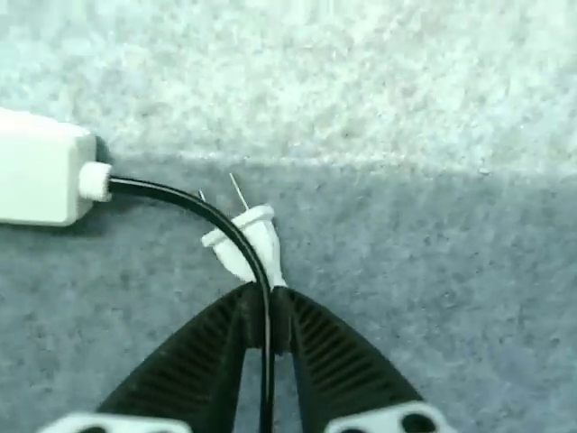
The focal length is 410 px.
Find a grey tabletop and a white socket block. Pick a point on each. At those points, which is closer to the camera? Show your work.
Grey tabletop: pixel (432, 109), depth ≈ 14.8 cm
White socket block: pixel (41, 171), depth ≈ 12.4 cm
Depths: 12.4 < 14.8
Closer to the camera: white socket block
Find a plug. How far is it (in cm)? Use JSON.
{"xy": [261, 237], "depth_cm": 14.4}
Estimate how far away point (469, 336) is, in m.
0.17
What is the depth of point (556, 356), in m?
0.18
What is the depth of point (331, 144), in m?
0.15
